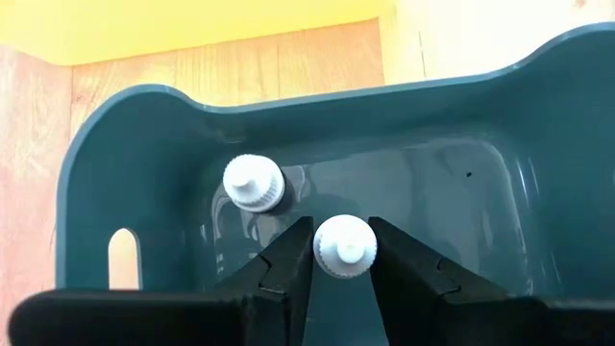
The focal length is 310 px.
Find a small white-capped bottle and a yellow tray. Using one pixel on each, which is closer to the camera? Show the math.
Small white-capped bottle: at (253, 179), depth: about 8.6 cm
Yellow tray: at (71, 32), depth: about 11.7 cm
Comparison: 8.6 < 11.7
Answer: small white-capped bottle
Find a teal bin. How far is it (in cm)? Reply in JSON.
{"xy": [471, 158], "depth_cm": 13.0}
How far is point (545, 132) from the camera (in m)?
0.108
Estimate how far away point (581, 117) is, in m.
0.095
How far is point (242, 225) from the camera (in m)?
0.128
